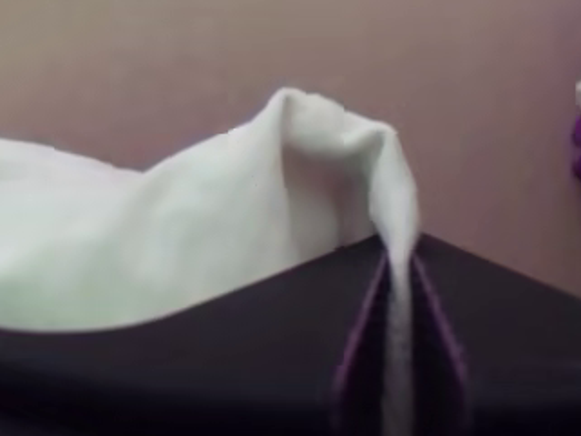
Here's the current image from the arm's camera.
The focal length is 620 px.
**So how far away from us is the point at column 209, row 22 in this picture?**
Approximately 26.8 cm

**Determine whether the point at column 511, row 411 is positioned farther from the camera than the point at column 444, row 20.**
No

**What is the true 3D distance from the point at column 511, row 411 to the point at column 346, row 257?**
Approximately 5.4 cm

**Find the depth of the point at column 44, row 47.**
Approximately 28.8 cm

